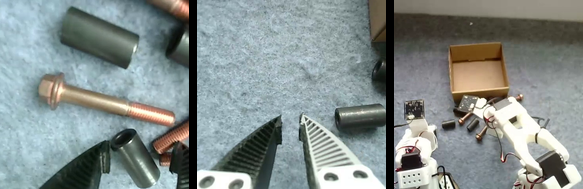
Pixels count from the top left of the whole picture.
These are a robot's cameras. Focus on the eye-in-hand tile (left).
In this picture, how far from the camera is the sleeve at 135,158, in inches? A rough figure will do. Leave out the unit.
4
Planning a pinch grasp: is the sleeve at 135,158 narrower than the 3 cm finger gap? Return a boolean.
True
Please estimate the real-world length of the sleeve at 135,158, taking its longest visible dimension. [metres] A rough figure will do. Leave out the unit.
0.04
